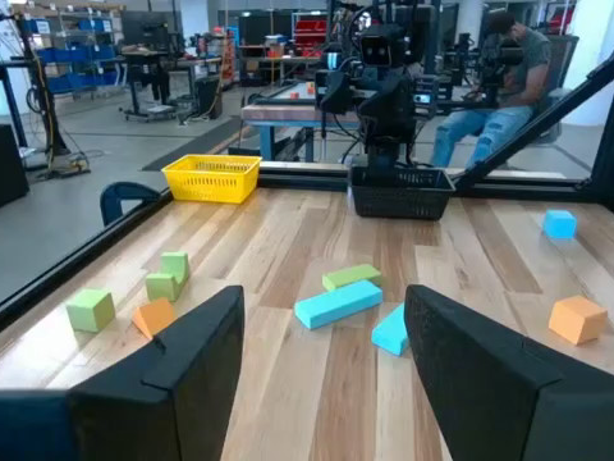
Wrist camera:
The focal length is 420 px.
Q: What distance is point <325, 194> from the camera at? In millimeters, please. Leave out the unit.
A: 751
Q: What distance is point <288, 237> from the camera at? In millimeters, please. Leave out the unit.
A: 581
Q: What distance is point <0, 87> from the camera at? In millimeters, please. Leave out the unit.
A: 3515
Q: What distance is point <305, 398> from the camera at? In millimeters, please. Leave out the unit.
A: 319
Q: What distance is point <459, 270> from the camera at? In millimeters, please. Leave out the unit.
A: 501
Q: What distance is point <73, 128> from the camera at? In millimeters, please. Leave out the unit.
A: 4948
